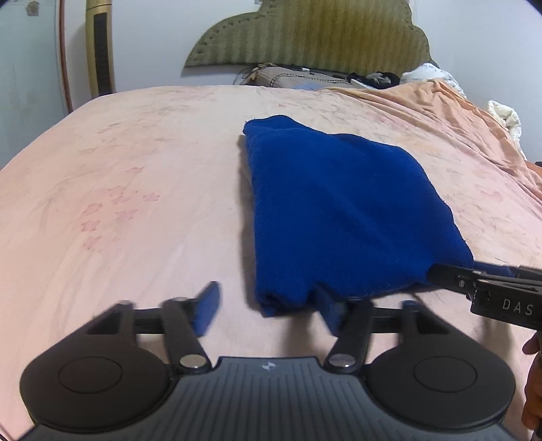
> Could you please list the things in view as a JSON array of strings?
["dark blue folded cloth", "peach bedsheet", "bed", "green headboard", "black gripper", "white cloth", "dark cloth"]
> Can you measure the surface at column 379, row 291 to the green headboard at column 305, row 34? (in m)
about 1.557 metres
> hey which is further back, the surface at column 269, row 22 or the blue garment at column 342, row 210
the surface at column 269, row 22
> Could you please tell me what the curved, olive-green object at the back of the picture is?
It appears to be the headboard of a bed.
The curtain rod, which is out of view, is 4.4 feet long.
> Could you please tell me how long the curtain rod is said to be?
4.4 feet
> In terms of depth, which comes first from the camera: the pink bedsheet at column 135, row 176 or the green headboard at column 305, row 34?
the pink bedsheet
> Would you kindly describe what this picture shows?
A black gripper is held over a bed with a peach sheet, where a dark blue piece of clothing lies folded, with a green headboard and some other items in the background.
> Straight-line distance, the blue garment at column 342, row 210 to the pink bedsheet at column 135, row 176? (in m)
about 0.237 metres
